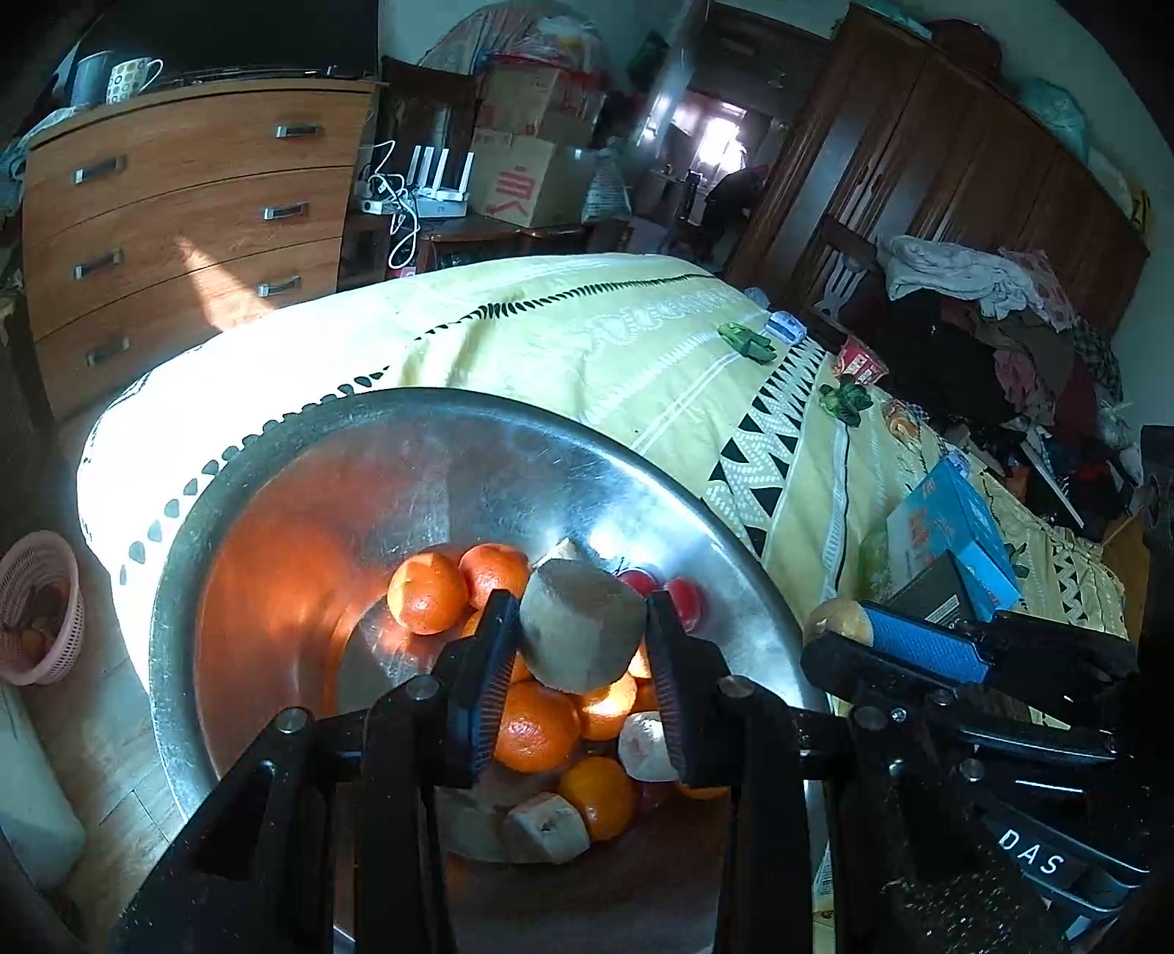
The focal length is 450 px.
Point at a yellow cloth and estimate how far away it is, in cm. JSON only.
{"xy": [588, 346], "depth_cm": 51.5}
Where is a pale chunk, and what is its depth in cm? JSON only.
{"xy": [584, 624], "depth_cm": 10.0}
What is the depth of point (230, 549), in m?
0.115
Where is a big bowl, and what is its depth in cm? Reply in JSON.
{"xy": [243, 514], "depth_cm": 12.4}
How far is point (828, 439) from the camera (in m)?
0.630
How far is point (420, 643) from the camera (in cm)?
19.9
